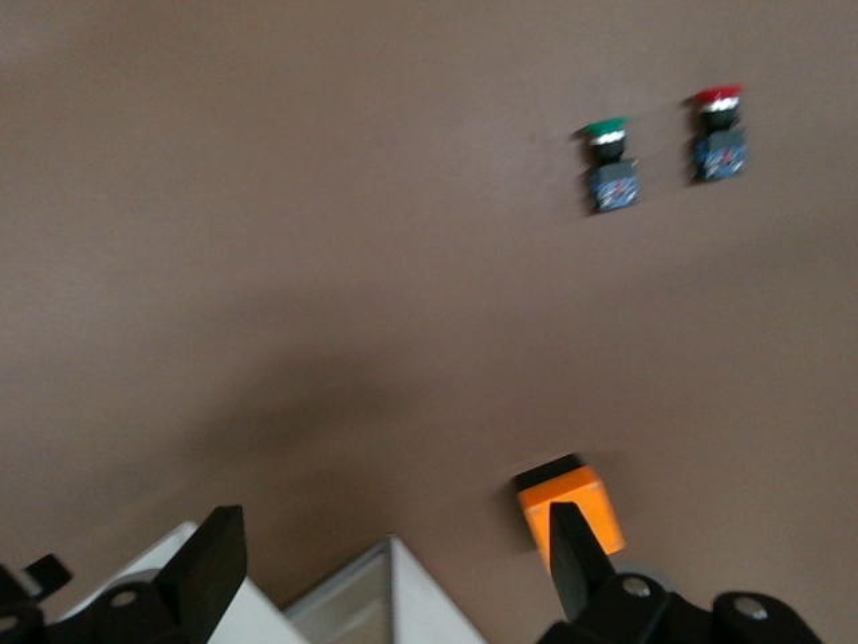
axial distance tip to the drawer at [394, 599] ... 26.0 centimeters
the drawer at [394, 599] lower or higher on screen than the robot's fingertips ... lower
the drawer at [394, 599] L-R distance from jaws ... left: 1.9 centimeters
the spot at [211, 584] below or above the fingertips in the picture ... below
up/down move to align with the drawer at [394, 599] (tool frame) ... down: 20.9 centimeters
